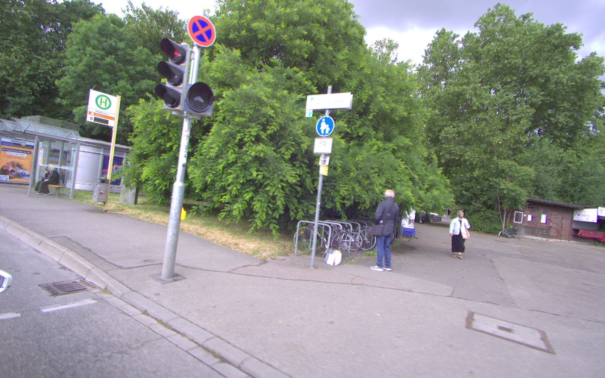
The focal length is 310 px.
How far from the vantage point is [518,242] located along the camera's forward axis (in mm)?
20393

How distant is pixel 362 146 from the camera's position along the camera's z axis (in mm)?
11069

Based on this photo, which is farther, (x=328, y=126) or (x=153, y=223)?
(x=153, y=223)

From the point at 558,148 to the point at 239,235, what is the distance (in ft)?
105

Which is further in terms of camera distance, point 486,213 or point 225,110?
point 486,213

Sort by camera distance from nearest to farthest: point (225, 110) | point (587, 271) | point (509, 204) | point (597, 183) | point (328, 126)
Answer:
point (328, 126), point (225, 110), point (587, 271), point (509, 204), point (597, 183)

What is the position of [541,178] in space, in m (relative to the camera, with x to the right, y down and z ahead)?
(18.60, -1.43, 24.30)

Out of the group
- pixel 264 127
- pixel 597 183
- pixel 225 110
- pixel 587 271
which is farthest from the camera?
pixel 597 183

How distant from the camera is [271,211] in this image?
826 cm

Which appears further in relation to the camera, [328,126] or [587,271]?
[587,271]

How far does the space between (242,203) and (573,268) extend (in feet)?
44.5

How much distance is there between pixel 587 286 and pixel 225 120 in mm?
11061

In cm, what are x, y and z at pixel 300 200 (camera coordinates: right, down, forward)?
(-9, 8, 940)

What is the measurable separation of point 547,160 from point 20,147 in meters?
34.1

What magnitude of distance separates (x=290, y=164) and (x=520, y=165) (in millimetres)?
22724

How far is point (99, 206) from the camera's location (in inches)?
439

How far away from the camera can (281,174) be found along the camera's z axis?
7.49m

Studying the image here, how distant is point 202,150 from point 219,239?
10.6ft

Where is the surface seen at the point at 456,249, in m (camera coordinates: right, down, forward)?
(5.29, 1.75, 10.77)

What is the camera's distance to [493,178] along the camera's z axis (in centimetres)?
2193

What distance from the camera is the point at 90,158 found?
18.2 m

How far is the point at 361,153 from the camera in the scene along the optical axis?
32.2 ft

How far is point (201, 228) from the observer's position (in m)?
8.67
